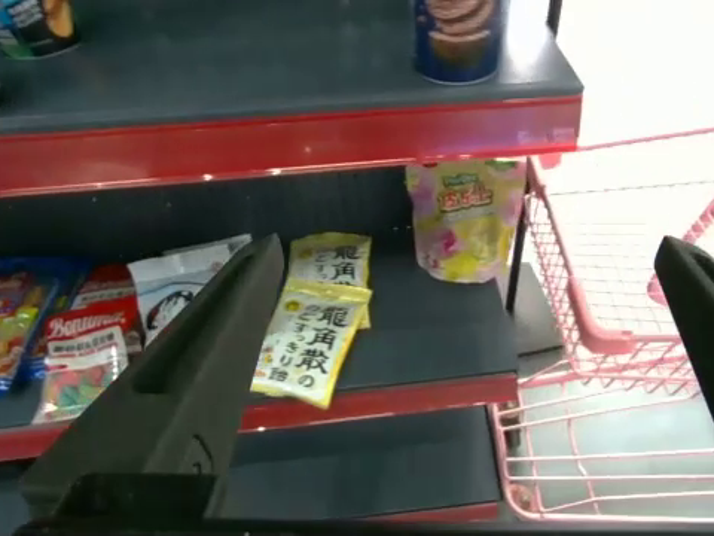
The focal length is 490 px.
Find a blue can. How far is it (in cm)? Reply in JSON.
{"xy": [458, 36], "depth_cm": 33.1}
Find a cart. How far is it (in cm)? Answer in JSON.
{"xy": [610, 340], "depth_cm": 46.5}
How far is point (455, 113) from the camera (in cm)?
35.0
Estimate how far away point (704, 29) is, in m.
2.427
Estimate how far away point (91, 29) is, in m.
0.443
